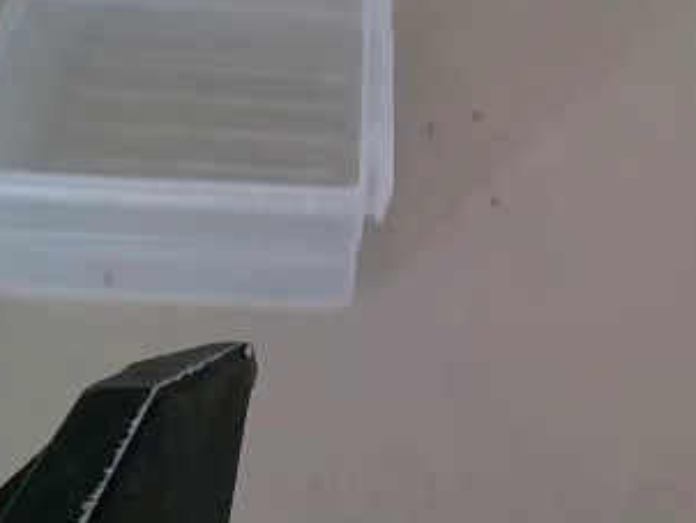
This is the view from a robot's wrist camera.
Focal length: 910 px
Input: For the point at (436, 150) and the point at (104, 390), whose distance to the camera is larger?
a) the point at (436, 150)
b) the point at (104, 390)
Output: a
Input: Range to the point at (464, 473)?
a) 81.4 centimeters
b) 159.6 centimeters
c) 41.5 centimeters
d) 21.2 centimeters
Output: d
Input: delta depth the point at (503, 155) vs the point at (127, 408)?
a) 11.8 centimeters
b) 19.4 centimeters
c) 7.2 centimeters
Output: b
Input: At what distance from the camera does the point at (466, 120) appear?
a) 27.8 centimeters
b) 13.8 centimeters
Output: a
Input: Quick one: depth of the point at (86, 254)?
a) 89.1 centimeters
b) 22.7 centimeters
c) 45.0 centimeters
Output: b
